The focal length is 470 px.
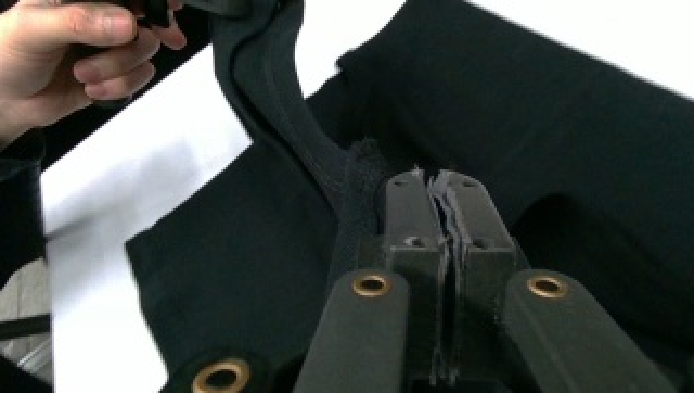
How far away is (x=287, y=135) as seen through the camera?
0.235 m

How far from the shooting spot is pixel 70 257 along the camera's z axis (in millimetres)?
402

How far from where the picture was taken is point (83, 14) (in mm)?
239

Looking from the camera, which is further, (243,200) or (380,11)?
(380,11)

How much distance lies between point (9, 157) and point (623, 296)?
0.374 meters

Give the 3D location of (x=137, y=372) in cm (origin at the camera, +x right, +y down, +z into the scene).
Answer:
(-12.6, 10.6, 30.1)

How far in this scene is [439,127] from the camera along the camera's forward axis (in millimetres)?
292

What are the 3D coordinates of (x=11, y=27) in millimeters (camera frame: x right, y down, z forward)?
(-174, -89, 254)

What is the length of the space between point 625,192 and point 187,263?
10.69 inches

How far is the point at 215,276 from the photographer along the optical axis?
0.313 metres

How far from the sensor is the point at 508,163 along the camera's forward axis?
0.834 ft

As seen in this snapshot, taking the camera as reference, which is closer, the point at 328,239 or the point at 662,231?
the point at 662,231

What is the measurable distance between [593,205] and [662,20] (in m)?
0.134

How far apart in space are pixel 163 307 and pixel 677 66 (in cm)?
34.1

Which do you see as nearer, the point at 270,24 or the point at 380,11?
the point at 270,24

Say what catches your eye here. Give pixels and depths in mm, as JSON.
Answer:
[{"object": "fabric", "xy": [630, 131], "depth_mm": 230}]

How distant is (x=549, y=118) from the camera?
25.7cm

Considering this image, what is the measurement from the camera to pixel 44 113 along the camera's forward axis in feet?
1.022
